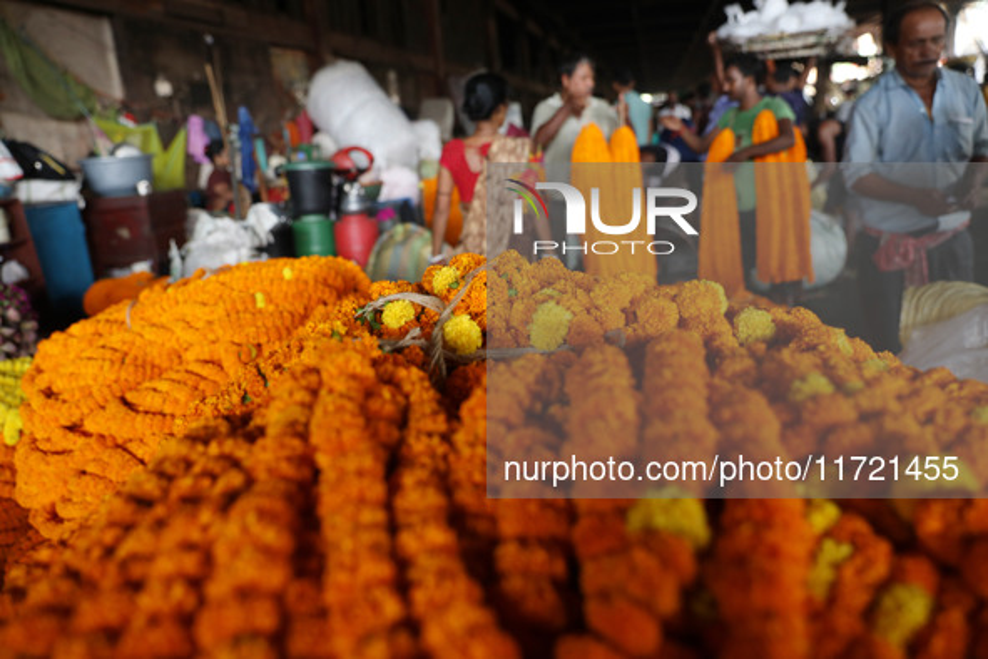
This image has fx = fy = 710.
**Question:** Ignore everything else; how wide is the person in background at (748, 151)? Report lengths in metres. Leave out the unit.
**Answer:** 0.51

**Question:** Along the viewing direction, how far away is the person in background at (748, 151)? Report lengths in metres. Leave out the unit.
**Answer:** 3.29

